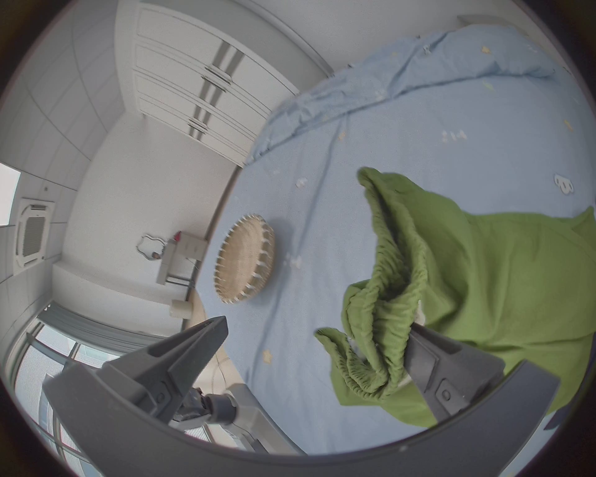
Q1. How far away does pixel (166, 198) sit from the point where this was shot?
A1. 229.4 cm

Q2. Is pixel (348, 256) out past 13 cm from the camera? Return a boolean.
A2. true

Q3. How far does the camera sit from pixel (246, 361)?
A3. 36.0 cm

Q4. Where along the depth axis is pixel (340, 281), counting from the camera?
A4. 27.5 cm

